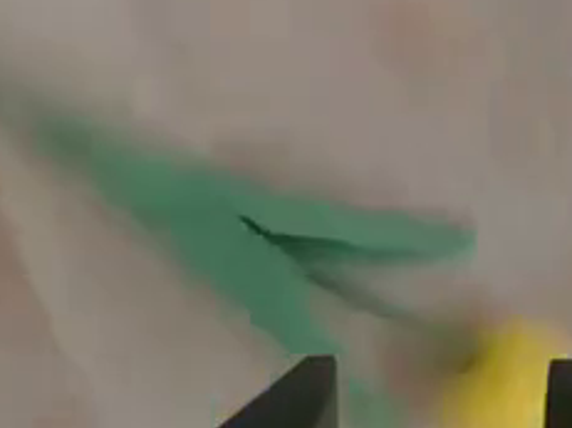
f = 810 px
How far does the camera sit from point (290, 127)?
About 0.190 m
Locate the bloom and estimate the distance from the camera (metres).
(506, 402), 0.221 m
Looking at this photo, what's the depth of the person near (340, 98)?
I don't see the person anywhere in the frame.
